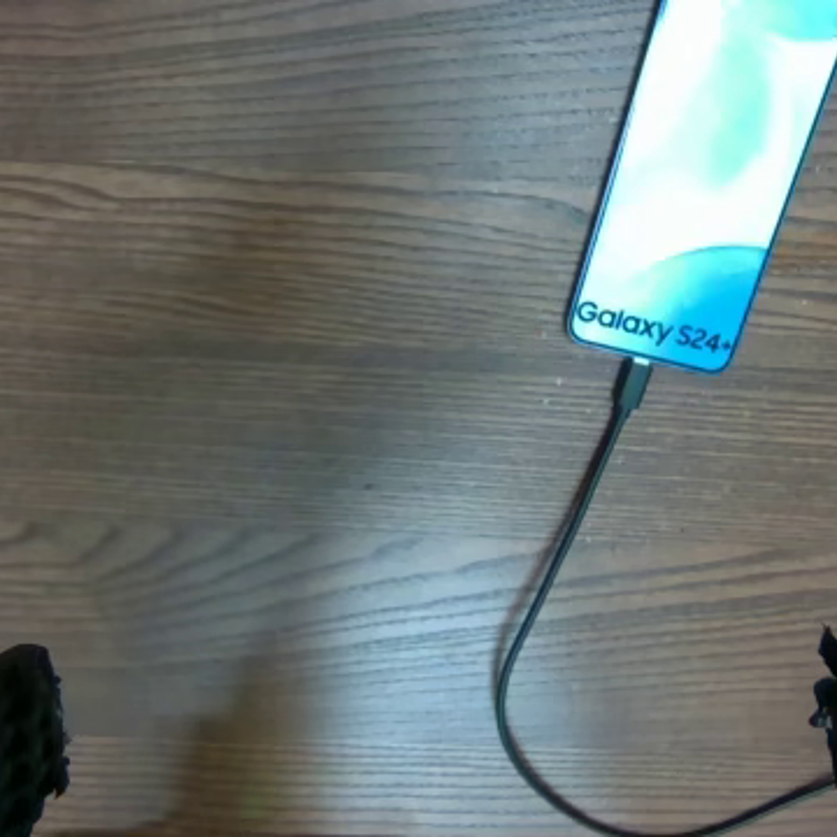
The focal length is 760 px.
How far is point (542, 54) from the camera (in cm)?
30.0
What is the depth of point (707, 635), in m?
0.383
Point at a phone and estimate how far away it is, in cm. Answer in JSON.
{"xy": [740, 59], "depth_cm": 29.5}
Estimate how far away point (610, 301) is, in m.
0.323
